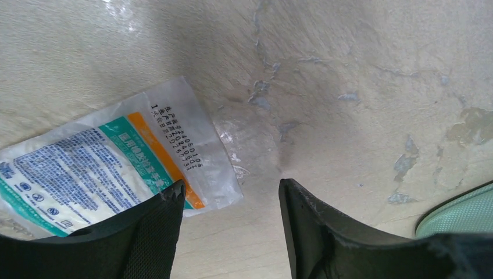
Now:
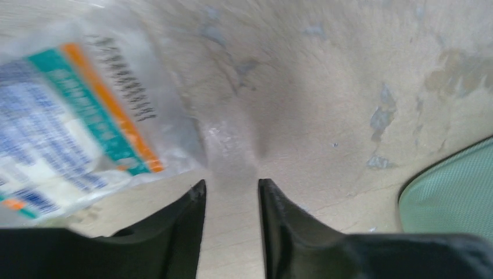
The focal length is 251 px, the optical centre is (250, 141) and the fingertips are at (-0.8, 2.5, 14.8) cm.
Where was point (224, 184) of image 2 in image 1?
[258, 218]
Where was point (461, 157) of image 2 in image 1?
[479, 193]
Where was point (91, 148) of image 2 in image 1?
[145, 193]
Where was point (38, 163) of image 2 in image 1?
[100, 208]
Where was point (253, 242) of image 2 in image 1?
[278, 265]
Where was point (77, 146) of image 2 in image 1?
[133, 193]
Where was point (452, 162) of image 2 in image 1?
[469, 197]
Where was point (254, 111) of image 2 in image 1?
[291, 160]
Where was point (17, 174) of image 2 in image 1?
[83, 218]
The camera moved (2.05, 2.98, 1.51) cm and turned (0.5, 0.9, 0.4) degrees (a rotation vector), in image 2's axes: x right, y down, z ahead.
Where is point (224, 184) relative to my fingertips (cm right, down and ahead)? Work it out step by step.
Match in image 1: (258, 218)
Lens distortion: small
Corrected for the turn = (258, 218) rotated by (-0.5, -0.9, -0.4) degrees = (255, 220)
Parallax in y = 220 - 184 = 36 px
Pixels from centre = 220 - 141 = 79 px
Depth = (focal length * move down - pixels from centre * move ahead) / parallax = (251 * 2.98 - 79 * 1.51) / 36 = (747.98 - 119.29) / 36 = 628.69 / 36 = 17.5 cm
Right of the camera = (x - centre x) * depth / focal length = (224 - 250) * 17.5 / 251 = -1.8 cm
Down from the camera = (y - centre y) * depth / focal length = (184 - 141) * 17.5 / 251 = 3.0 cm
From the fingertips = (right, down, depth) - fingertips = (-1.8, 3.0, 17.5) - (-0.8, 2.5, 14.8) = (-1.0, 0.5, 2.7) cm
Between the fingers? no
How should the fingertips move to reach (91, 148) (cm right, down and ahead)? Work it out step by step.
Match in image 1: (145, 193)
Lens distortion: small
Corrected for the turn = (145, 193) rotated by (-0.5, -0.9, -0.4) degrees = (141, 196)
Parallax in x = 141 - 91 = 50 px
Pixels from centre = 141 - 250 = -109 px
Depth = (focal length * move right - pixels from centre * move ahead) / parallax = (251 * 2.05 - (-109) * 1.51) / 50 = (514.55 - (-164.59)) / 50 = 679.14 / 50 = 13.6 cm
Right of the camera = (x - centre x) * depth / focal length = (91 - 250) * 13.6 / 251 = -8.6 cm
Down from the camera = (y - centre y) * depth / focal length = (148 - 141) * 13.6 / 251 = 0.4 cm
From the fingertips = (right, down, depth) - fingertips = (-8.6, 0.4, 13.6) - (-0.8, 2.5, 14.8) = (-7.8, -2.1, -1.2) cm
Between the fingers? no
